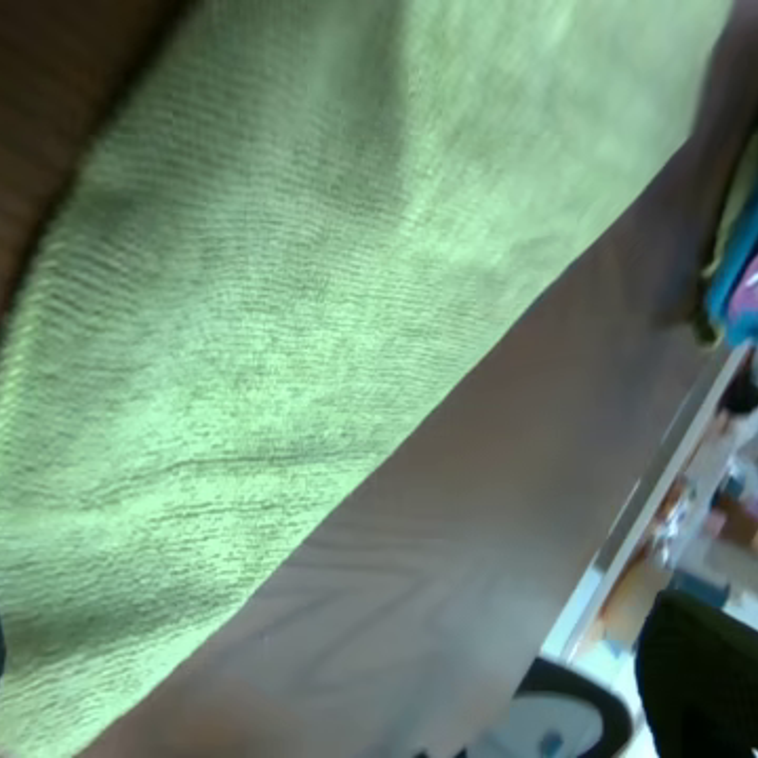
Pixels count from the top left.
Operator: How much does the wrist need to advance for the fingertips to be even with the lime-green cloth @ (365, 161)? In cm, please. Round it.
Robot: approx. 9 centimetres
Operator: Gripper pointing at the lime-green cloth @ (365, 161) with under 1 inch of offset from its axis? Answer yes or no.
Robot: no
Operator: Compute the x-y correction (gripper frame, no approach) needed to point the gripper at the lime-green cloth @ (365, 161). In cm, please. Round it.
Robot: right 1 centimetre; up 5 centimetres
